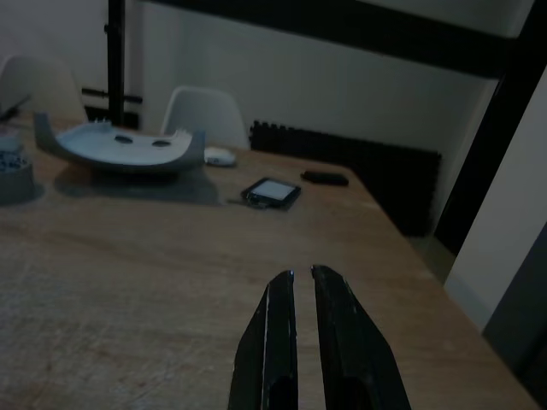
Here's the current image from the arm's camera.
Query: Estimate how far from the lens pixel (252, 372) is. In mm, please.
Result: 68 mm
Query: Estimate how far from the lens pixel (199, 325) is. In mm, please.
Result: 257 mm
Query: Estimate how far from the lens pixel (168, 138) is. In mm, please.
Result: 662 mm
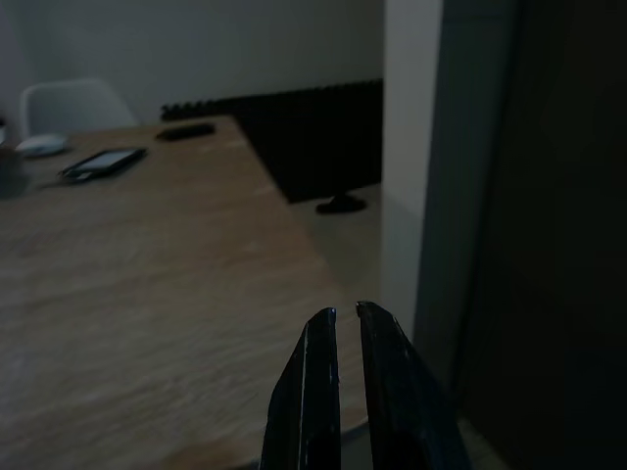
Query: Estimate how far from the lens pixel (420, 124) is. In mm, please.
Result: 648 mm
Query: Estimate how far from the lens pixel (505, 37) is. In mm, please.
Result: 598 mm
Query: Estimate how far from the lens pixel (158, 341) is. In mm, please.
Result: 213 mm
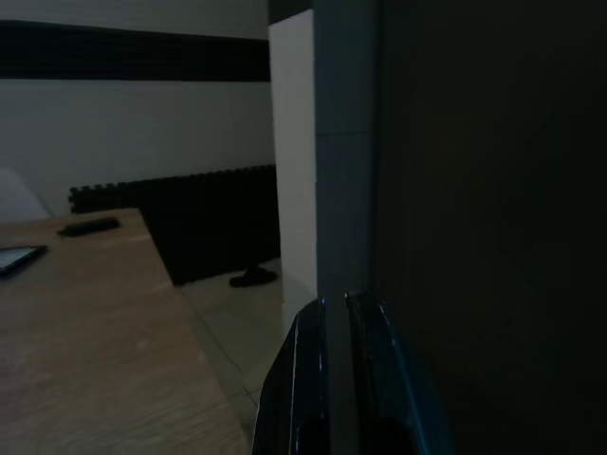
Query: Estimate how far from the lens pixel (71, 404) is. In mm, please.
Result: 256 mm
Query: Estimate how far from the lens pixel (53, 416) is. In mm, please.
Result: 245 mm
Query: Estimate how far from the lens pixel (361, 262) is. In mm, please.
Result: 816 mm
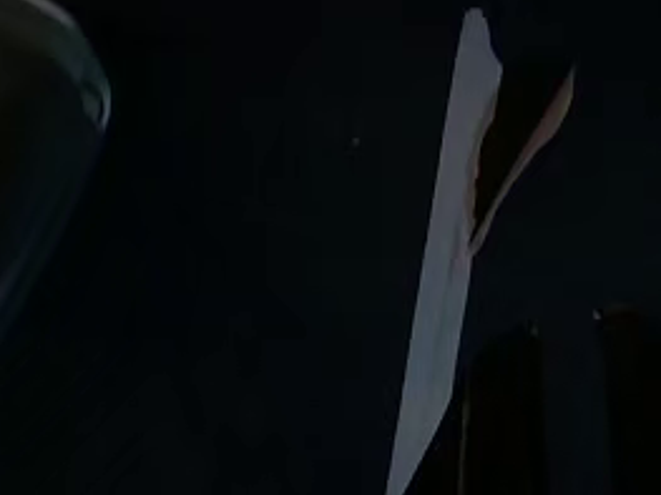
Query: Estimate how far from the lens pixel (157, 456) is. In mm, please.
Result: 620 mm
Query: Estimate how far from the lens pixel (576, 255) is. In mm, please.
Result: 655 mm
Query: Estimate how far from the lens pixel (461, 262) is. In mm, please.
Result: 640 mm
